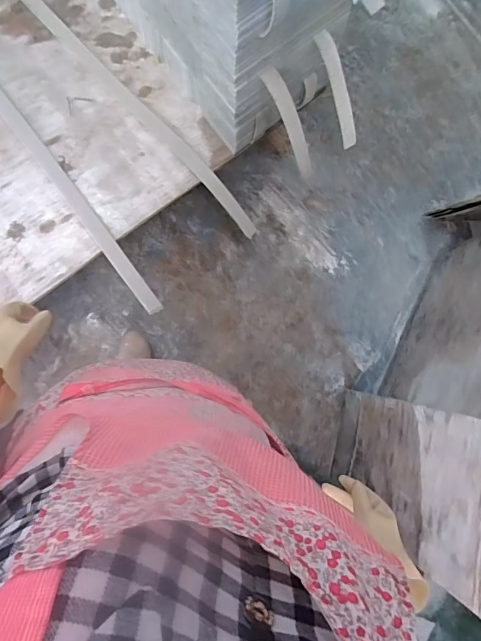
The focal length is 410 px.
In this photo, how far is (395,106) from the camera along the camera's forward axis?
1338 millimetres

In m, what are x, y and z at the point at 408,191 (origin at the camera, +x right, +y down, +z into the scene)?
(0.539, -0.413, 1.326)

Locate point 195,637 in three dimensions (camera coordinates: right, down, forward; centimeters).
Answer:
(-1.6, 11.5, 15.0)

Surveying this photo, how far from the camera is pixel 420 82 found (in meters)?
1.36

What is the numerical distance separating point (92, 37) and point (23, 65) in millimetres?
173

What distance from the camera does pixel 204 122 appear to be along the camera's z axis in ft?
3.37

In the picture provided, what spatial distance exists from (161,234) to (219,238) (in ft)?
0.56

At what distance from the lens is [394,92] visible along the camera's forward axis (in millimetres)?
1344

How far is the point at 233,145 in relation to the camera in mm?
978

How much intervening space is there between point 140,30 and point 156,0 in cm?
18.6

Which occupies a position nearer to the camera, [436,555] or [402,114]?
[436,555]

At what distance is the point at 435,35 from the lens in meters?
1.36

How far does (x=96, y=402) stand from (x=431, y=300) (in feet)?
3.63

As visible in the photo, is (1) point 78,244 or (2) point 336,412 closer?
(1) point 78,244

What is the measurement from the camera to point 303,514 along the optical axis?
227 millimetres

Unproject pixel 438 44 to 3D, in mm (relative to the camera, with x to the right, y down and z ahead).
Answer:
(652, -908, 1360)

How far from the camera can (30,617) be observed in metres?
0.14

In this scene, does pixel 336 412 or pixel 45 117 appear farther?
pixel 336 412

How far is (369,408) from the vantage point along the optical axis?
111.1 centimetres

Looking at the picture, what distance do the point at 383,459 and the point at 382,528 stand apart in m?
0.53

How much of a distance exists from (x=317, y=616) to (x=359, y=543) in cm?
6.1

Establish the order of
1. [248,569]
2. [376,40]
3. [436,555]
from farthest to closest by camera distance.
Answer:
[376,40] > [436,555] > [248,569]

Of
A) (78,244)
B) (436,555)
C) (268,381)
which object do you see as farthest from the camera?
(268,381)
